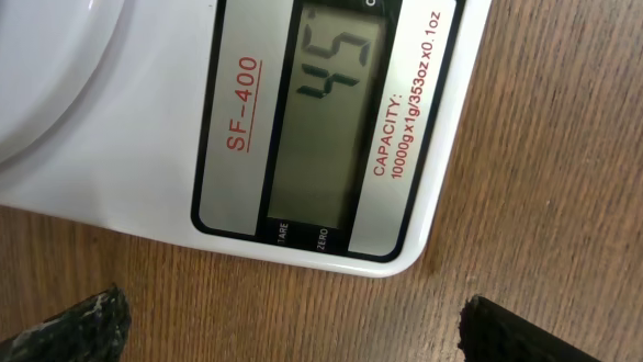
gripper tip distance to the scale at [226, 121] (cm): 5.3
left or right the display at [340, 34]: right
fingertips to the display at [340, 34] along approach axis (cm): 2.0
